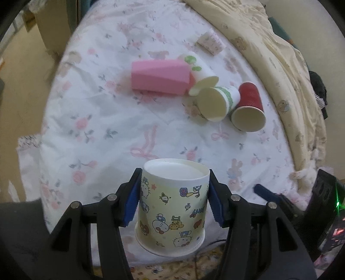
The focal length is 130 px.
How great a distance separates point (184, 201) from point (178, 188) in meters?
0.010

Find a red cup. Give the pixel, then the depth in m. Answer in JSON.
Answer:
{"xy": [249, 108], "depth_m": 0.247}

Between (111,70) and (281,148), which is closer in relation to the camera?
(111,70)

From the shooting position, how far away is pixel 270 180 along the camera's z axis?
31.2cm

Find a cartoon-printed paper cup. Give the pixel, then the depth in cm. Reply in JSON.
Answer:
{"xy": [173, 206], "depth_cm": 7.5}

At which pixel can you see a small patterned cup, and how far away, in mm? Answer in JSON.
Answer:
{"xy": [211, 42], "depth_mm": 294}

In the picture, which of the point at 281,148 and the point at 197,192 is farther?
the point at 281,148

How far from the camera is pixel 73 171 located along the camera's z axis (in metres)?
0.150

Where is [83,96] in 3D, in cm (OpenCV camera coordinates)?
(-15.2, -7.2, 18.0)

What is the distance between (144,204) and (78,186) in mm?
136

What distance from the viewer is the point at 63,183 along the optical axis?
0.136 meters

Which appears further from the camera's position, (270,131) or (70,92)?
(270,131)

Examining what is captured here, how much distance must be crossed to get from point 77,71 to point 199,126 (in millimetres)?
266

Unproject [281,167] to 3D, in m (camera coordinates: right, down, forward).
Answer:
(0.380, 0.103, 0.344)

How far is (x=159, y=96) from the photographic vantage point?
9.56 inches

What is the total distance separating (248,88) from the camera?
28.7 centimetres

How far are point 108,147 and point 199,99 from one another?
0.195 metres

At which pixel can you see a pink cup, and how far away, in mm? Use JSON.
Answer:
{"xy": [159, 77], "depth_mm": 198}

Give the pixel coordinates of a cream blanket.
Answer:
[280,64]

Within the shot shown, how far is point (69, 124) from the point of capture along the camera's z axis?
163mm

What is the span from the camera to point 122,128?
0.205 metres

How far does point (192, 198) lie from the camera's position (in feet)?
0.256
